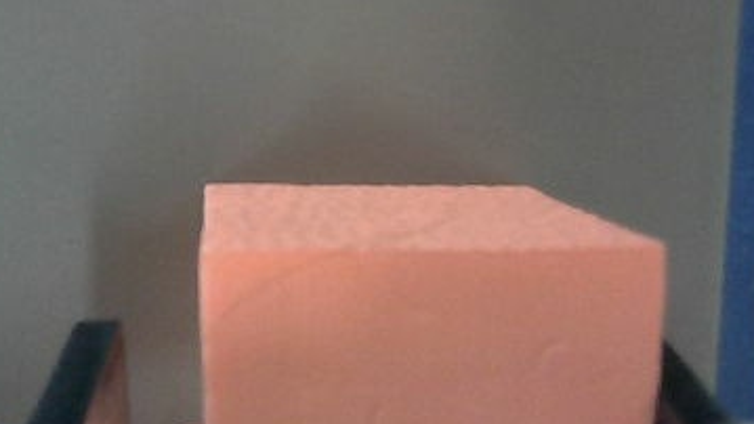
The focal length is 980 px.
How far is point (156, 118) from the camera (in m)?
0.177
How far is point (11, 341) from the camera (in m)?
0.179
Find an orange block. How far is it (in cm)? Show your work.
Position in the image: (433, 355)
Edge pixels: (205, 409), (651, 411)
Apparent size = √((651 − 205)² + (411 − 409)²) = 446 px
True size ≈ 5.5 cm
Depth = focal length × true size ÷ apparent size = 980 × 5.5 ÷ 446 = 12.1 cm
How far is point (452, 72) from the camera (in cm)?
18.0
